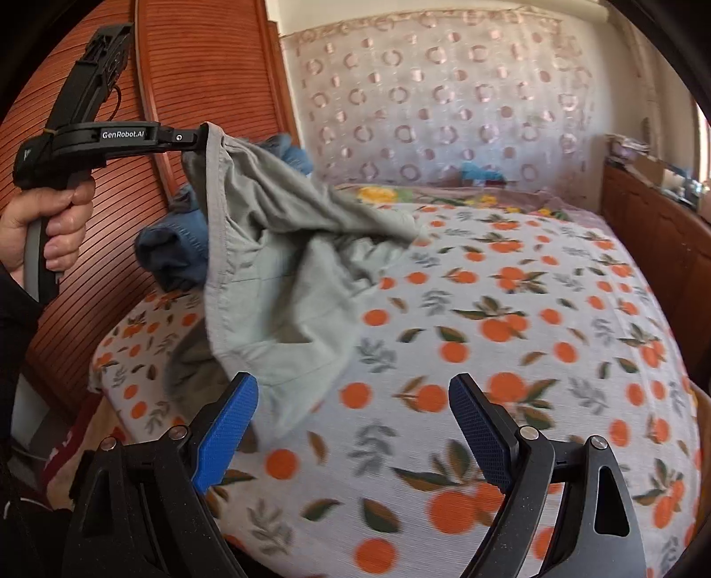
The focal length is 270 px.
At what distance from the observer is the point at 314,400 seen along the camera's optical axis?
0.647ft

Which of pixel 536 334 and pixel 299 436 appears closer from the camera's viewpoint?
pixel 299 436

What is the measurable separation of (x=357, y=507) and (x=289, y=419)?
7.8cm

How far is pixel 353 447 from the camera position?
0.171 m

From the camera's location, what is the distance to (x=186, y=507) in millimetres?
41

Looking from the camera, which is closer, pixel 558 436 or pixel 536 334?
pixel 558 436

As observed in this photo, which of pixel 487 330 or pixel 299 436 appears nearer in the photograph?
pixel 299 436

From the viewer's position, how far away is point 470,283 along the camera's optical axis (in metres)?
0.285

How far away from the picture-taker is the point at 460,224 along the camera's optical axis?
0.395 m

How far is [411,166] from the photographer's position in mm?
1890

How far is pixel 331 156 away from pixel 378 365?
89.27 inches

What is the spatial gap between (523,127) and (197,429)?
2133mm

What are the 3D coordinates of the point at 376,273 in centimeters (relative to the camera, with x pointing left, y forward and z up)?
(-2.7, 31.6, 3.4)

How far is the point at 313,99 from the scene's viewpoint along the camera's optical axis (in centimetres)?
179.3

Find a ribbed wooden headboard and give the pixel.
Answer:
(187, 89)

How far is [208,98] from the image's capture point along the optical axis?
2.456ft

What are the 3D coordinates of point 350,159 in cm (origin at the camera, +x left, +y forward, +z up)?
(1.5, 204.4, 116.2)

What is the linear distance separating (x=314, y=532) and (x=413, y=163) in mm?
2165

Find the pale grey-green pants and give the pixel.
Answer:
(276, 249)
